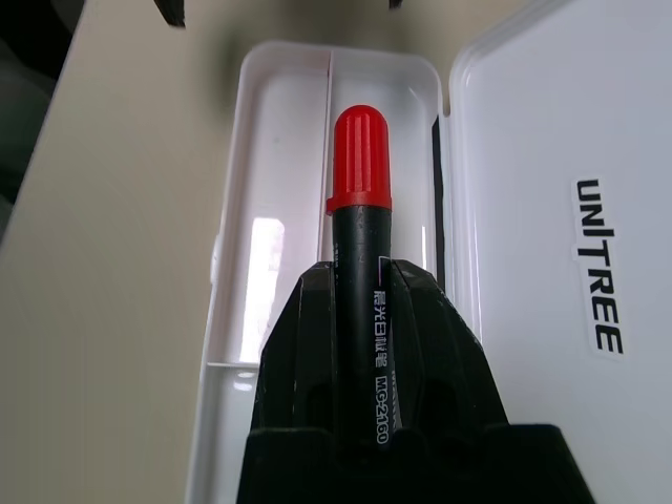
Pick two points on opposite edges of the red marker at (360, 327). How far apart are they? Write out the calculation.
Actual size: about 9.5 cm
Edge pixels: (357, 105), (362, 447)
Apparent size = sqrt((362 - 357)^2 + (447 - 105)^2) = 342 px
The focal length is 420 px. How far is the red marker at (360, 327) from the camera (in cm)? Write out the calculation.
Distance = focal length * actual size / apparent size = 420 * 9.5 / 342 = 11.7 cm
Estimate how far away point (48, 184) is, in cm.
17.1
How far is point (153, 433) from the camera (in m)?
0.148
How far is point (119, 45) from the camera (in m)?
0.193
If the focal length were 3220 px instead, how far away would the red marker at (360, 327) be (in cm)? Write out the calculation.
Distance = focal length * actual size / apparent size = 3220 * 9.5 / 342 = 89.4 cm
